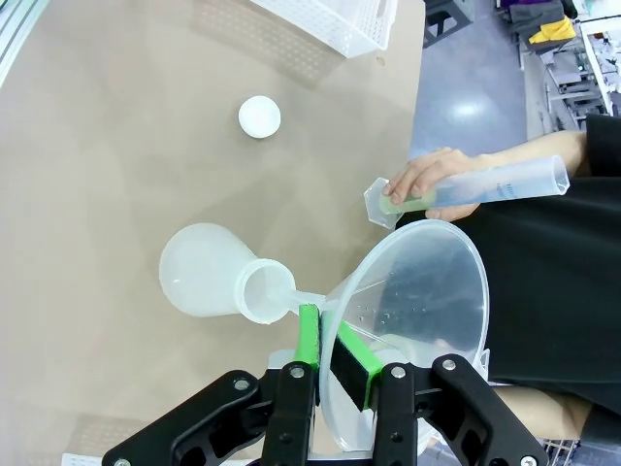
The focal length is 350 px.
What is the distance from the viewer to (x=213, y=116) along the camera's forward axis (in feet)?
1.290

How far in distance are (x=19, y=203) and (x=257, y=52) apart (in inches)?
13.54

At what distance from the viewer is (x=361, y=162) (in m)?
0.524

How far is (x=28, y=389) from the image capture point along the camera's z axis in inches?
10.50

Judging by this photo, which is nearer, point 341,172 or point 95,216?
point 95,216

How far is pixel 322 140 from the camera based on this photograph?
1.585ft

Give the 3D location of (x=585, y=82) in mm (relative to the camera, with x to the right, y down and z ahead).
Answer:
(3394, -1929, 3101)

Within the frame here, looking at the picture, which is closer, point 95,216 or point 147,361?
point 95,216

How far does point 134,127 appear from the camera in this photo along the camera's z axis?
1.118 ft

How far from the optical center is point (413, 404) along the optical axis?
0.311 feet

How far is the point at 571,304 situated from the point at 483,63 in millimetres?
2928

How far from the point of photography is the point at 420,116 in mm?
2006

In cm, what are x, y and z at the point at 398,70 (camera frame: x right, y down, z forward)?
(15.6, -30.2, 57.6)

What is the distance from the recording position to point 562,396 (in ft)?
1.242

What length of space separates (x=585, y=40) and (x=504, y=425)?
3708mm

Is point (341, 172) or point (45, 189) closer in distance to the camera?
point (45, 189)

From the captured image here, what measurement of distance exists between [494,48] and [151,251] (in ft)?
11.537
